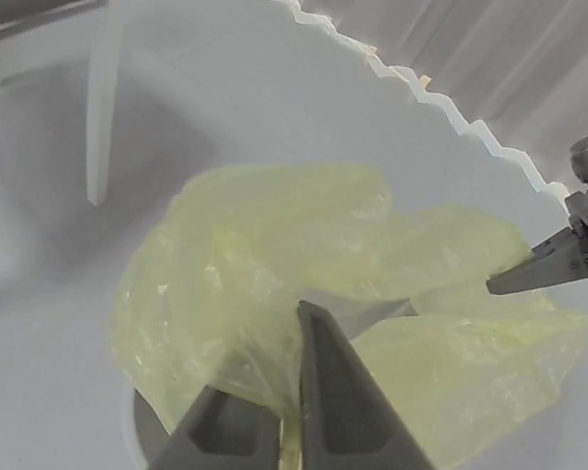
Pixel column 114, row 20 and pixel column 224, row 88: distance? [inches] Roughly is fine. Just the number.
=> 23
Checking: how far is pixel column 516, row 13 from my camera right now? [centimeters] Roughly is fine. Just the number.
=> 96
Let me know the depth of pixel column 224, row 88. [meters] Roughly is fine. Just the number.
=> 0.88
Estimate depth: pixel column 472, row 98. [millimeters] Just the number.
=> 1231
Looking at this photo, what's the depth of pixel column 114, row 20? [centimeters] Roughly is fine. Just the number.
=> 31
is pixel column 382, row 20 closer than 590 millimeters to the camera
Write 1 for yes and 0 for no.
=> 0
